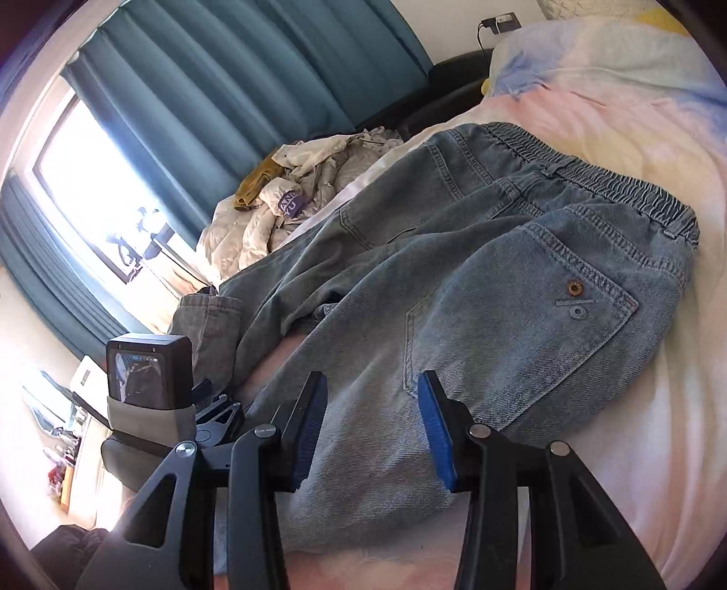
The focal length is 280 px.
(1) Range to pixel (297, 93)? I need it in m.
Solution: 1.102 m
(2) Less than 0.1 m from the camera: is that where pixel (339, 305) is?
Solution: No
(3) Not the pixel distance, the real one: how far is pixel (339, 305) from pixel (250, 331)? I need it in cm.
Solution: 15.3 cm
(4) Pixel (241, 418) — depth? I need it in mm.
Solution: 229 mm
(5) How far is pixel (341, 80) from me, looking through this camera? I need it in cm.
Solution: 112.9 cm
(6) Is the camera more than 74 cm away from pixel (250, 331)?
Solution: No
